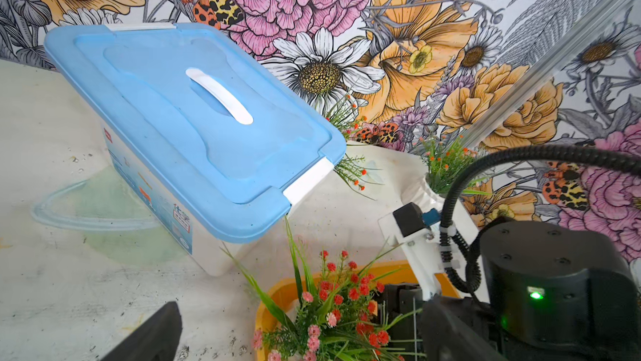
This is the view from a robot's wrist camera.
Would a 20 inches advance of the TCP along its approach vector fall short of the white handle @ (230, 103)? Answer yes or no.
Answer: No
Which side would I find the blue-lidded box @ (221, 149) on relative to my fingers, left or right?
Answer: Left
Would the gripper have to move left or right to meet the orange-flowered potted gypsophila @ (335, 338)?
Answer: Right
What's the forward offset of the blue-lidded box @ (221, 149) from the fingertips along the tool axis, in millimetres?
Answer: 187 millimetres
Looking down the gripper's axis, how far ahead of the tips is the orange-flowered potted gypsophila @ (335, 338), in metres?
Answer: 0.073 metres
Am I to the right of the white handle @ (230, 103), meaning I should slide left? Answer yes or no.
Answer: Yes
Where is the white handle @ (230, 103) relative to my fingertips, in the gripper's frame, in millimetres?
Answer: Left: 94 millimetres, up: 25 millimetres and forward: 258 millimetres
